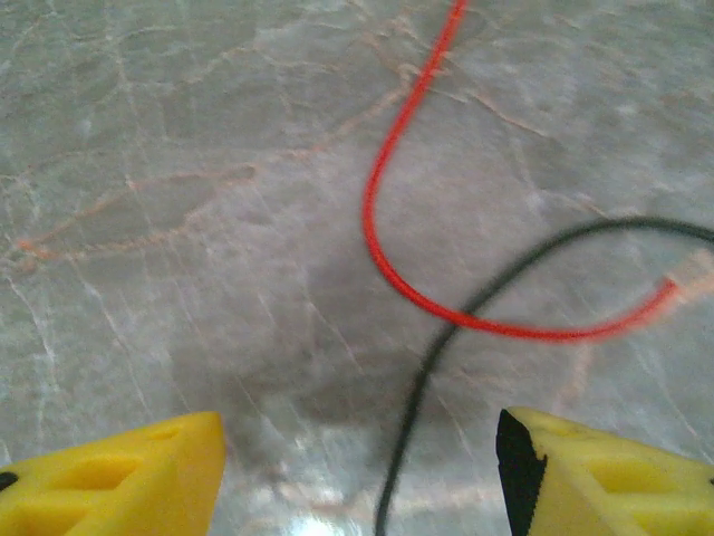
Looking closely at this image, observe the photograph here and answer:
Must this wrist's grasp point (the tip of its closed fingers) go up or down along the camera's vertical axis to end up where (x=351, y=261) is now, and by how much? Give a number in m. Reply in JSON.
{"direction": "up", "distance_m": 0.037}

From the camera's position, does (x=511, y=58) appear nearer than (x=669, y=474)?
No

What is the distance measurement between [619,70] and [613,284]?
0.065 metres

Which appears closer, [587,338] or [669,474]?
[669,474]

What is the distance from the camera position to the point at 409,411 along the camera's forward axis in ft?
0.421

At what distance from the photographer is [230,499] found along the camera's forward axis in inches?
5.01

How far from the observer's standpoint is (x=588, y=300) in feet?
0.425

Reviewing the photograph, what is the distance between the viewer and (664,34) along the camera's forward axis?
0.132 meters

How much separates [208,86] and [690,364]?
0.166m

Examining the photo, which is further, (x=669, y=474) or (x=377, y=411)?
(x=377, y=411)

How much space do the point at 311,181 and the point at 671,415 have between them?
0.416ft

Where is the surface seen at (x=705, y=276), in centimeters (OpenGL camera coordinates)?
(10.6, -0.2, -13.0)

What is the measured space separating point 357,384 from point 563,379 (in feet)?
0.200

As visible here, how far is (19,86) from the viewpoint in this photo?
0.130m

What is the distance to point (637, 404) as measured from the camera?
12.9 cm

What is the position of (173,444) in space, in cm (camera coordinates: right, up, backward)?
(-3.0, -3.0, -7.5)

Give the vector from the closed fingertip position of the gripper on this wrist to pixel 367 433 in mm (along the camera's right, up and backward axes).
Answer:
(3, -13, -34)

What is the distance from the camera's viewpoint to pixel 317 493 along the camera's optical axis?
12.7 cm

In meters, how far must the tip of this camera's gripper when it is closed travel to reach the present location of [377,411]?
0.036

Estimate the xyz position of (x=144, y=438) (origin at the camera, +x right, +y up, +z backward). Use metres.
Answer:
(-0.037, -0.030, -0.077)

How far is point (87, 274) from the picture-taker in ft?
0.423

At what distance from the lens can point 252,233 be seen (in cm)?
12.9

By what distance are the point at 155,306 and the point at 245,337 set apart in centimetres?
2.8

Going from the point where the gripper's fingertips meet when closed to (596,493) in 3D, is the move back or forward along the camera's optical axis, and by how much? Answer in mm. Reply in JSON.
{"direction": "back", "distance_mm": 35}

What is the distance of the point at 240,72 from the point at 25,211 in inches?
3.01
